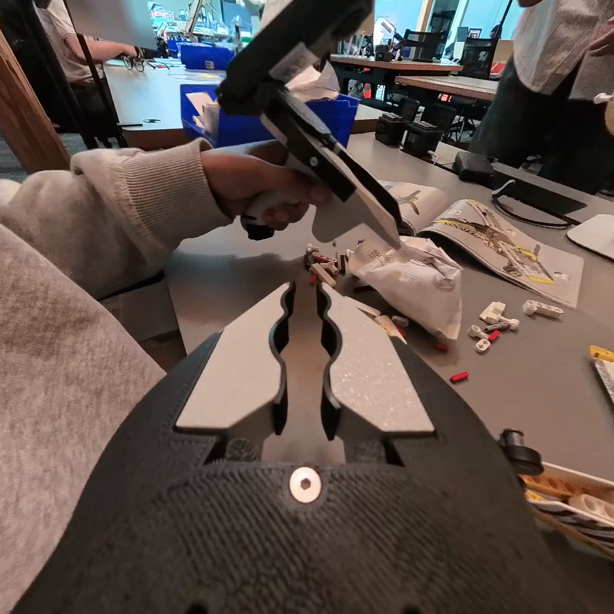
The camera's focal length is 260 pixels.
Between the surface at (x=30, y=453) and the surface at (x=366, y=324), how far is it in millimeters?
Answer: 160
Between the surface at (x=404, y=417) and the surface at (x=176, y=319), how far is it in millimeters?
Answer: 215
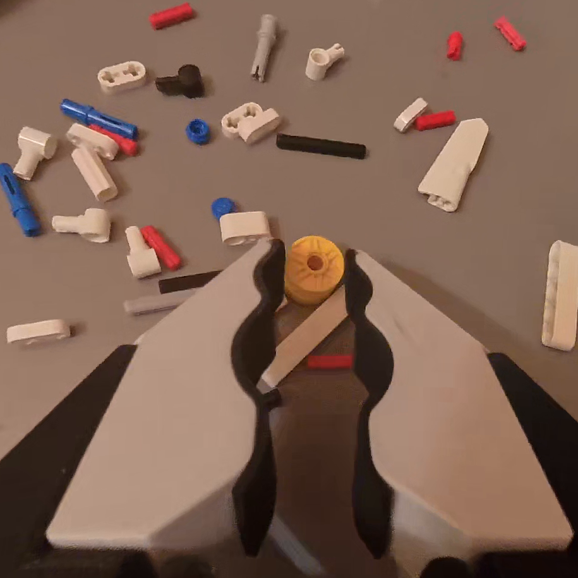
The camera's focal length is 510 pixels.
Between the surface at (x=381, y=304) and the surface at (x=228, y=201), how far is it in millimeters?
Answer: 76
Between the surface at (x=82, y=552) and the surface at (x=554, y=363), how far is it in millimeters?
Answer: 155
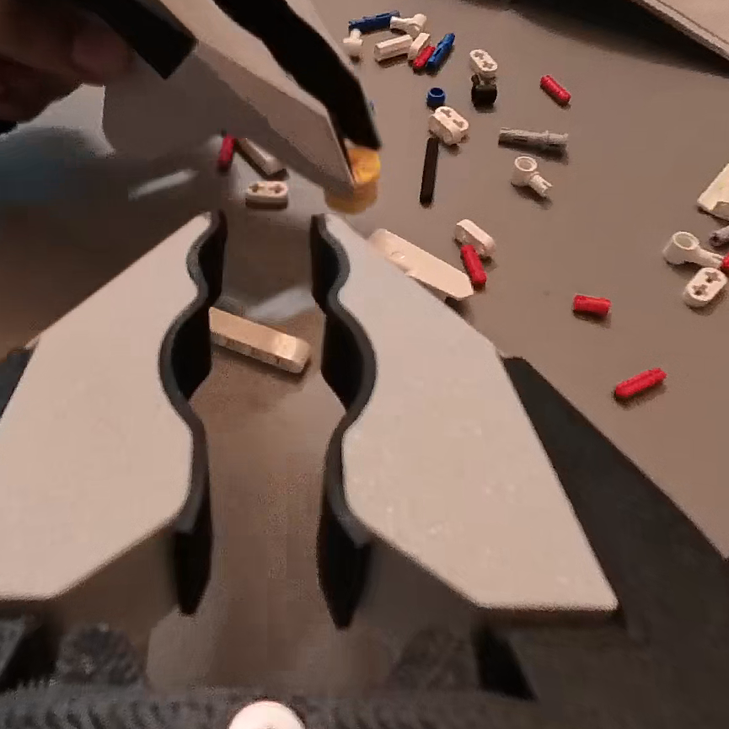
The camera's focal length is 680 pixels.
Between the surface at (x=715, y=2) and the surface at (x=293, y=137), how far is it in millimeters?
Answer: 225
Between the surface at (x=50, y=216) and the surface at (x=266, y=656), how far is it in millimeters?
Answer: 161
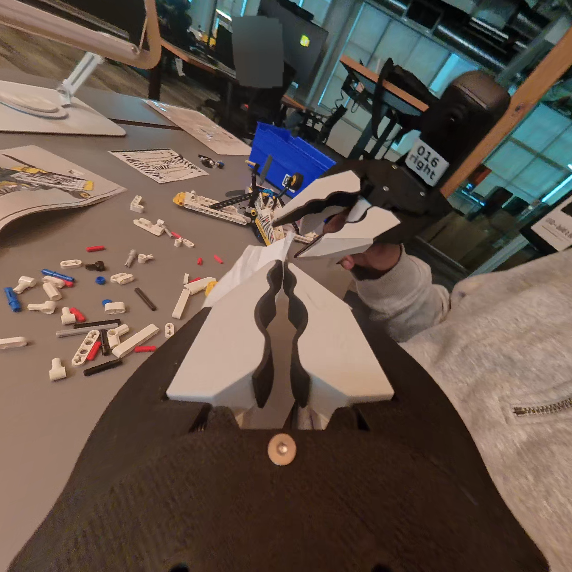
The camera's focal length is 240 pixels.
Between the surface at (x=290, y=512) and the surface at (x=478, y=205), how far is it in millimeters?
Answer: 6237
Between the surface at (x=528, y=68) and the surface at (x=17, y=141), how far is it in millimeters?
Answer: 5872
